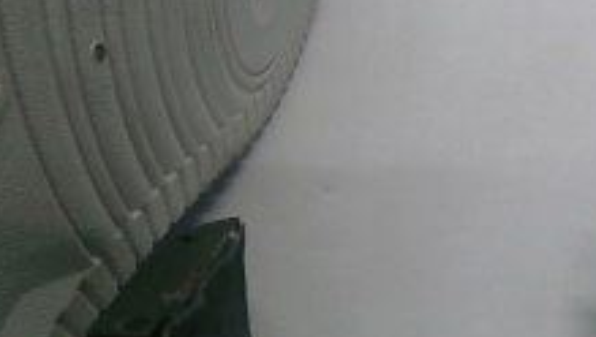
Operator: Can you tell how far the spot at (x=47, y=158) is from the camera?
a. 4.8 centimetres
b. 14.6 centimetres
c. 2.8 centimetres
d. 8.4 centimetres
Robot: d
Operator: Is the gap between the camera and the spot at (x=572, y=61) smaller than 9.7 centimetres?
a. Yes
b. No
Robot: b
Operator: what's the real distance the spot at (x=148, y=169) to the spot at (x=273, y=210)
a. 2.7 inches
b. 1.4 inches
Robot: b
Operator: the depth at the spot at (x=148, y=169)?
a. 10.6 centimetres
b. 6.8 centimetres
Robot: a
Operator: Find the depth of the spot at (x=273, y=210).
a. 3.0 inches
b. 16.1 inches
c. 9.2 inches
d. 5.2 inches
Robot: d
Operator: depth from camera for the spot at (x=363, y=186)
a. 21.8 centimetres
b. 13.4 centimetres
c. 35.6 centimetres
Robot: b
